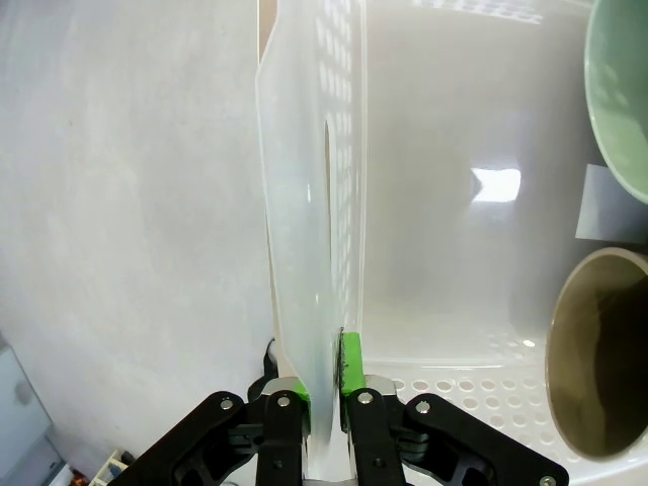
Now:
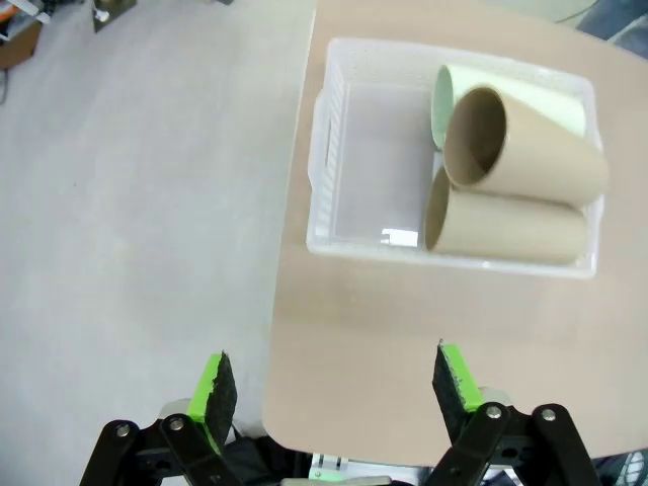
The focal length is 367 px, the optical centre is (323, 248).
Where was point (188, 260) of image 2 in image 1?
[206, 181]
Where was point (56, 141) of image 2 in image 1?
[39, 83]
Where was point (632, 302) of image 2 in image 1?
out of view
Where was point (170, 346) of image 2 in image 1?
[205, 275]
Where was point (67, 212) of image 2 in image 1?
[68, 153]
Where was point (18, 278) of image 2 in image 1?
[39, 232]
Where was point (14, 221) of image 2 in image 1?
[21, 176]
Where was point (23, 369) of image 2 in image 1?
[67, 318]
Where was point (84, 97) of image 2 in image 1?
[57, 29]
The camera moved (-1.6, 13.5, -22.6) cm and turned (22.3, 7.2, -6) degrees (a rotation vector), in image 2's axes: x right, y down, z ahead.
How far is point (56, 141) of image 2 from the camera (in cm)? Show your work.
Match in image 1: (39, 83)
Lens distortion: too large to triangulate
Depth by eye ≈ 147.6 cm
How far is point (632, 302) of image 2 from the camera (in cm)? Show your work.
Match in image 1: out of view, so can't triangulate
Depth by eye ≈ 34.5 cm
